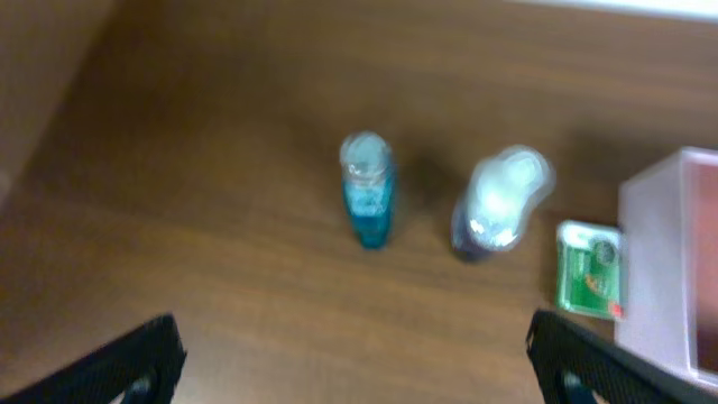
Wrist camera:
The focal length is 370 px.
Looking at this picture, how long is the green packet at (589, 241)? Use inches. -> About 3.6 in
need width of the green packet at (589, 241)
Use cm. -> About 5.8 cm
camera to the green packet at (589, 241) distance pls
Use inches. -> About 14.6 in
